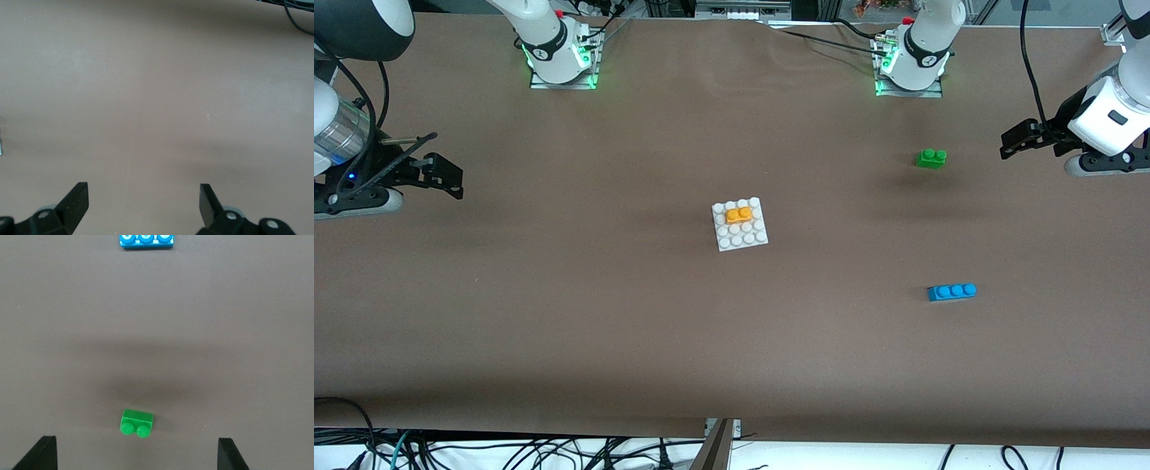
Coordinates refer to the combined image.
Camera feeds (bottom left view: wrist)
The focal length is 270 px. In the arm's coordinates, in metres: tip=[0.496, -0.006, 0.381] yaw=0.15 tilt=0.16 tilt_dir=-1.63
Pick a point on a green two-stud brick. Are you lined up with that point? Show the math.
Green two-stud brick: pixel (138, 423)
Going straight down, the gripper lands at: (156, 324)
Gap right in the image ≈ -0.039 m
Gap up in the image ≈ -0.194 m
Image right, in the arm's axes = (cos(yaw), sin(yaw)) = (cos(0.15), sin(0.15)) = (0.989, 0.149)
Image up, in the arm's axes = (-sin(yaw), cos(yaw)) = (-0.149, 0.989)
Move = gap right × image right + gap up × image up = -0.039 × (0.989, 0.149) + (-0.194) × (-0.149, 0.989) = (-0.010, -0.198) m
Target = tip + move = (0.496, -0.006) + (-0.010, -0.198) = (0.486, -0.204) m
Length of the move = √((-0.010)² + (-0.198)²) = 0.198 m
Lined up (within 0.02 m)? 0.198 ≥ 0.02, so no
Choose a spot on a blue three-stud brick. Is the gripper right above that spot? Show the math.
Blue three-stud brick: pixel (146, 236)
Going straight down, the gripper lands at: (156, 324)
Gap right in the image ≈ -0.012 m
Gap up in the image ≈ 0.158 m
Image right, in the arm's axes = (cos(yaw), sin(yaw)) = (cos(0.15), sin(0.15)) = (0.989, 0.149)
Image up, in the arm's axes = (-sin(yaw), cos(yaw)) = (-0.149, 0.989)
Move = gap right × image right + gap up × image up = -0.012 × (0.989, 0.149) + 0.158 × (-0.149, 0.989) = (-0.035, 0.154) m
Target = tip + move = (0.496, -0.006) + (-0.035, 0.154) = (0.461, 0.148) m
Length of the move = √((-0.035)² + 0.154²) = 0.158 m
Lined up (within 0.02 m)? 0.158 ≥ 0.02, so no
